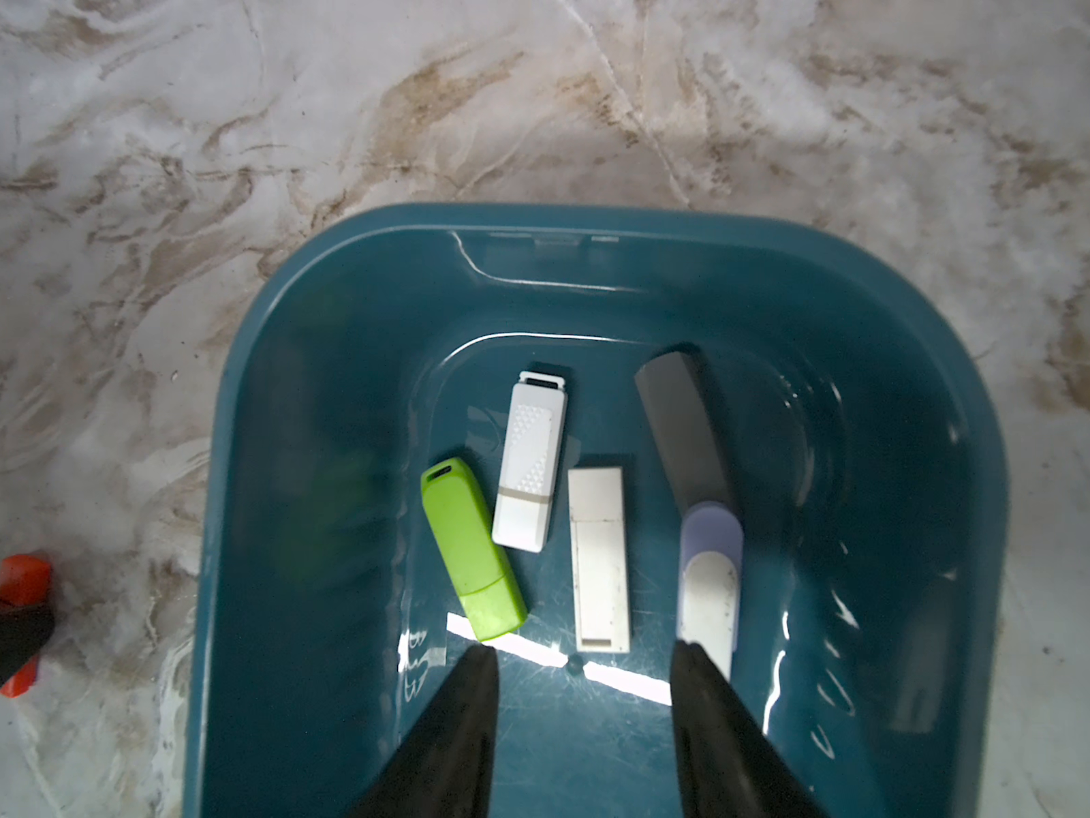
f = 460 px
| true width of the white usb flash drive seen at (535, 424) | 2 cm |
